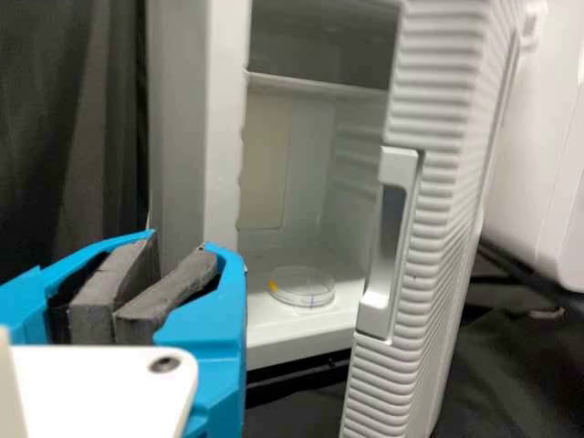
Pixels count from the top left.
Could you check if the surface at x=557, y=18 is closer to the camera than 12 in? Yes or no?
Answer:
no
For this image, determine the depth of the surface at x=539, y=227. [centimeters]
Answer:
The depth is 42.8 cm.
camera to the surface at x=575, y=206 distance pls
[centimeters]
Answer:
38.5 cm, roughly.
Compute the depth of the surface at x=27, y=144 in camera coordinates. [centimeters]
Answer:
Looks like 53.7 cm.
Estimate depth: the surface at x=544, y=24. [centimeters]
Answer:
It's about 42.1 cm away.
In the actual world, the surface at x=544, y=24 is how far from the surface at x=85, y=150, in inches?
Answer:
Estimated: 23.0 in.
